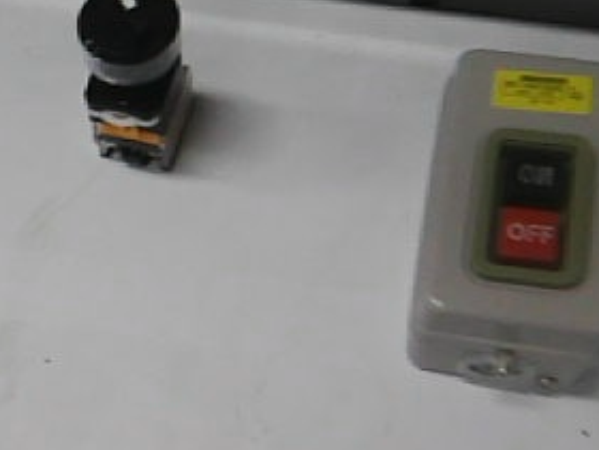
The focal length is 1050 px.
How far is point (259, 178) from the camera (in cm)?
39.5
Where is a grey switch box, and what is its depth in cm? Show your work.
Position in the image: (520, 238)
Opposite edges: (506, 389), (547, 57)
Size in the image = sqrt((547 - 506)^2 + (389 - 57)^2) = 335 px
Real size ≈ 10.9 cm
Distance = focal length * real size / size in the image = 1050 * 10.9 / 335 = 34.2 cm
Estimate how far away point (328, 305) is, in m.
0.371
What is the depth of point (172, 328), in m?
0.371
